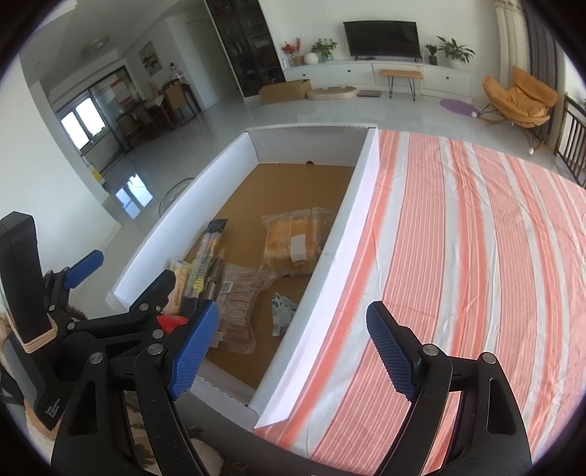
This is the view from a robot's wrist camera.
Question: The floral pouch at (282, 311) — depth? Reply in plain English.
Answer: 273 millimetres from the camera.

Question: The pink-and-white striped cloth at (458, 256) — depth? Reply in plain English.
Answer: 266 millimetres from the camera.

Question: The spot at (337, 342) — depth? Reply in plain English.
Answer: 250 millimetres from the camera.

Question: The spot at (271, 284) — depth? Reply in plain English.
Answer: 328 millimetres from the camera.

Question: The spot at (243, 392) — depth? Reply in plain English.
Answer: 211 millimetres from the camera.

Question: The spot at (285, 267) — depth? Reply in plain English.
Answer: 311 millimetres from the camera.

